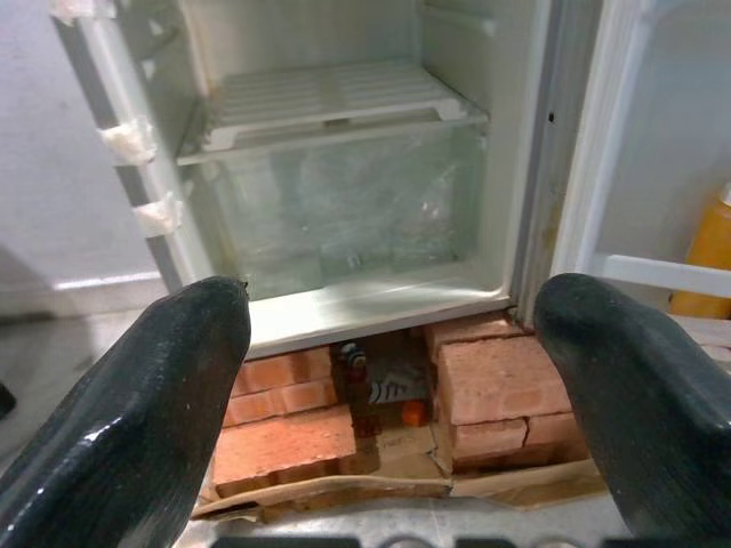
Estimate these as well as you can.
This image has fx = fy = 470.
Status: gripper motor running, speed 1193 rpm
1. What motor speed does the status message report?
1193 rpm
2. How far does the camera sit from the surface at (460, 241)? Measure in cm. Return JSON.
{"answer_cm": 68.1}
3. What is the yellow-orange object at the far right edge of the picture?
A bottle, partly in view
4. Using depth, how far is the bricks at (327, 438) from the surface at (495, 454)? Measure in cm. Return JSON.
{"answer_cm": 23.5}
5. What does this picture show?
It shows two dark gripper fingers in front of an open refrigerator propped up on bricks.
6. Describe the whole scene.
An open, mostly empty refrigerator stands raised on stacks of reddish-orange bricks, with a few small items on the floor in the gap beneath it. Inside are a white slatted shelf and a clear drawer, and strips of pale tape are stuck along the left edge. Two dark gripper fingers reach in from the lower left and right.
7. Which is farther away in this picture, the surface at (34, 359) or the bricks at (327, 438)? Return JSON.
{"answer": "surface at (34, 359)"}
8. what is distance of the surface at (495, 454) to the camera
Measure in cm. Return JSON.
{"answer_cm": 63.2}
